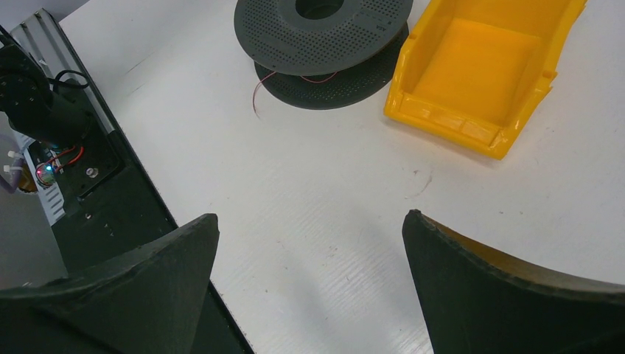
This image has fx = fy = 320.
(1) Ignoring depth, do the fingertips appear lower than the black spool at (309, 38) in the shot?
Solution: Yes.
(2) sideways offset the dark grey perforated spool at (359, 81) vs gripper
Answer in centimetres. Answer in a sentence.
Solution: The sideways correction needed to align the end effector with the dark grey perforated spool at (359, 81) is 5.6 centimetres to the right.
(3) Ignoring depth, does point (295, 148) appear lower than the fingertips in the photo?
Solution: No.
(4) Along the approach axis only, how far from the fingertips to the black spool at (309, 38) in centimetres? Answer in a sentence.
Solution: The remaining forward travel before the fingers are even with the black spool at (309, 38) is 24.1 centimetres.
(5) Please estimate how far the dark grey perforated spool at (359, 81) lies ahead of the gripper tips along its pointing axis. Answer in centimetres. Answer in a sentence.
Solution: The axial distance from the jaws to the dark grey perforated spool at (359, 81) is 24.8 centimetres.
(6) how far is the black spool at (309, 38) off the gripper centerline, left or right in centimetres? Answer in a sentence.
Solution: Relative to the jaws, the side-to-side position of the black spool at (309, 38) is 0.3 centimetres to the left.
